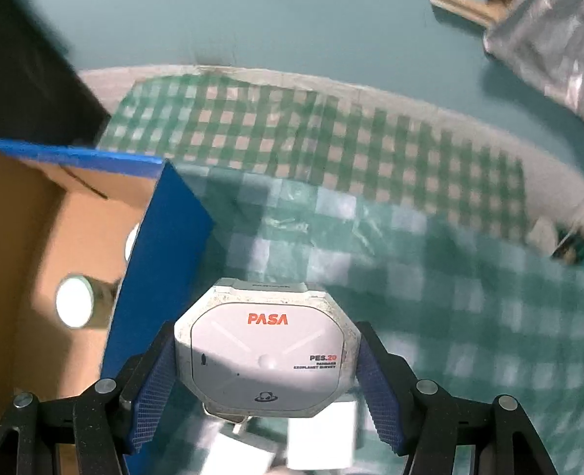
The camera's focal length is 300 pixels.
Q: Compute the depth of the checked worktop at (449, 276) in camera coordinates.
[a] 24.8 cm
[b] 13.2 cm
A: a
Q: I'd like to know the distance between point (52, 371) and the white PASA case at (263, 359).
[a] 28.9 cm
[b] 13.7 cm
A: a
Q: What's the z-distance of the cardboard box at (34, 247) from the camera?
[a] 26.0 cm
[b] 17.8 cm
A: a
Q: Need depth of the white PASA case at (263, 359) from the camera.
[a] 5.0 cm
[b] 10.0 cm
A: b
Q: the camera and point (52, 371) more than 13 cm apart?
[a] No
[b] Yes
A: b
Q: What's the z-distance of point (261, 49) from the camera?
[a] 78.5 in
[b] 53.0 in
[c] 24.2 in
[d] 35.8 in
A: c
